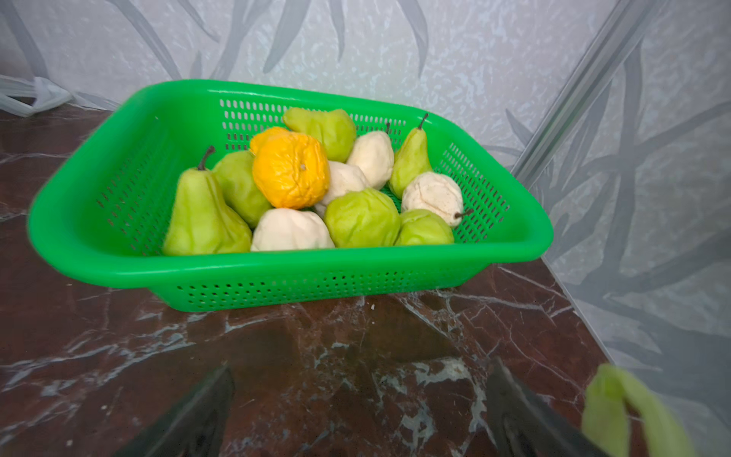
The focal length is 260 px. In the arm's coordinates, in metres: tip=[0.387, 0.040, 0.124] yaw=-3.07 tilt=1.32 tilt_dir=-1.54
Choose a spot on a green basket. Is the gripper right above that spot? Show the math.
Green basket: at (277, 272)
Going straight down, the gripper lands at: (327, 450)
Error right in the image: about -0.044 m
Error up in the image: about 0.058 m
Image right, in the arm's axes = (cos(yaw), sin(yaw)) = (cos(-3.07), sin(-3.07)) = (-0.997, -0.072)
Image up, in the arm's axes = (-sin(yaw), cos(yaw)) = (0.072, -0.997)
Move = error right * image right + error up * image up = -0.044 * (-0.997, -0.072) + 0.058 * (0.072, -0.997) = (0.048, -0.055) m
Target = tip + move = (0.387, 0.040) + (0.048, -0.055) = (0.435, -0.015) m
Length of the move = sqrt(0.048^2 + (-0.055)^2) = 0.073 m
Lined up (within 0.02 m)? 0.073 >= 0.02, so no
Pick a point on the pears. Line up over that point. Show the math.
Pears: at (364, 217)
Going straight down, the gripper lands at: (327, 450)
Error right in the image: about 0.011 m
Error up in the image: about 0.137 m
Image right, in the arm's axes = (cos(yaw), sin(yaw)) = (cos(-3.07), sin(-3.07)) = (-0.997, -0.072)
Image up, in the arm's axes = (-sin(yaw), cos(yaw)) = (0.072, -0.997)
Move = error right * image right + error up * image up = 0.011 * (-0.997, -0.072) + 0.137 * (0.072, -0.997) = (-0.001, -0.137) m
Target = tip + move = (0.387, 0.040) + (-0.001, -0.137) = (0.386, -0.097) m
Length of the move = sqrt((-0.001)^2 + (-0.137)^2) = 0.137 m
Lined up before the move (within 0.02 m)? 0.137 >= 0.02, so no
